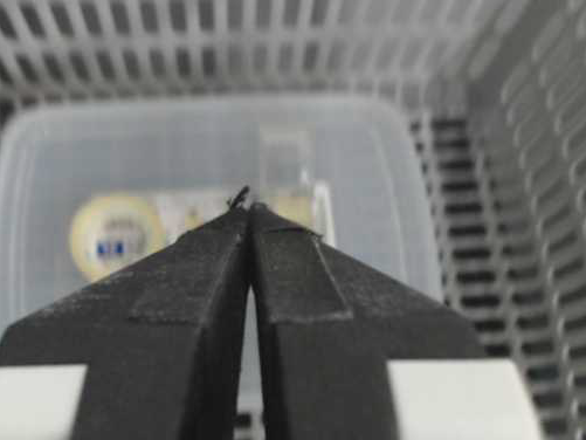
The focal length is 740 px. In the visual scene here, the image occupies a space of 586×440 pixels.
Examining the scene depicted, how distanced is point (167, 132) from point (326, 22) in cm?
10.0

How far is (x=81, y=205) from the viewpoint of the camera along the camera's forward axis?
37.0 cm

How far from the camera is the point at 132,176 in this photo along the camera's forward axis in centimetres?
37.7

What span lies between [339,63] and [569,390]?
204 millimetres

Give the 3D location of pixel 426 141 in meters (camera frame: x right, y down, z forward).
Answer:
(0.077, -0.046, 0.434)

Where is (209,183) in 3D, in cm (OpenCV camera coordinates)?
(-4.2, -1.9, 37.7)

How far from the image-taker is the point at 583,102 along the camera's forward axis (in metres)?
0.35

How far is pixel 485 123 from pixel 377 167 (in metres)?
0.08

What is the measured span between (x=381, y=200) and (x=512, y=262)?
0.267 ft

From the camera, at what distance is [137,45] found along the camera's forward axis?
1.227ft

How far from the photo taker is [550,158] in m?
0.39

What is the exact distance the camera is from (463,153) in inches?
17.15

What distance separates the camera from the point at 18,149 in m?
0.38

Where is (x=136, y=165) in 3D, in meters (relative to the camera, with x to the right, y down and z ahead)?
(-0.080, -0.028, 0.379)

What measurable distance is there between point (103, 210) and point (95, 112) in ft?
0.22

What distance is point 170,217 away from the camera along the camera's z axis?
1.186 ft

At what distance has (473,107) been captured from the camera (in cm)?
44.7

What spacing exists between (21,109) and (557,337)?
311mm
